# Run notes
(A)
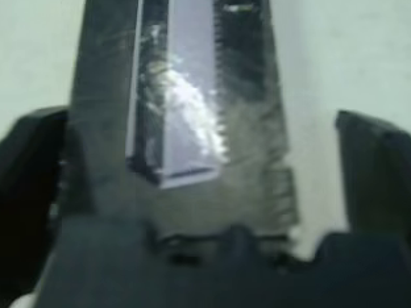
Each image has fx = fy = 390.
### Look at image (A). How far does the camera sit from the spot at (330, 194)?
Approx. 126 mm.

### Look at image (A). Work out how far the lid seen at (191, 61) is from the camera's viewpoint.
Approx. 102 mm.

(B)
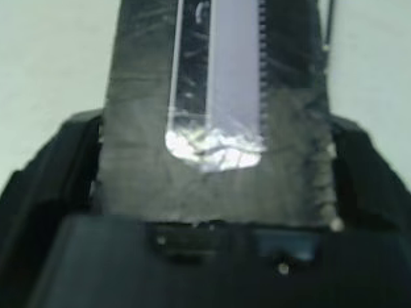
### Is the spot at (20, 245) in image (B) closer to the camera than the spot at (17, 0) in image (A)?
Yep.

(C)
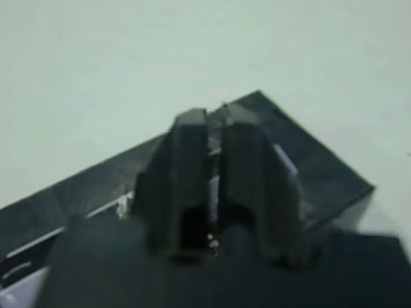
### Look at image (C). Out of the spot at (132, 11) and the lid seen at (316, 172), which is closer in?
The lid seen at (316, 172).

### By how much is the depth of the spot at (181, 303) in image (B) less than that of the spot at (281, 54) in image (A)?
101 mm.

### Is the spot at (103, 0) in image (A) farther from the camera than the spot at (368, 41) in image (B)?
Nope.

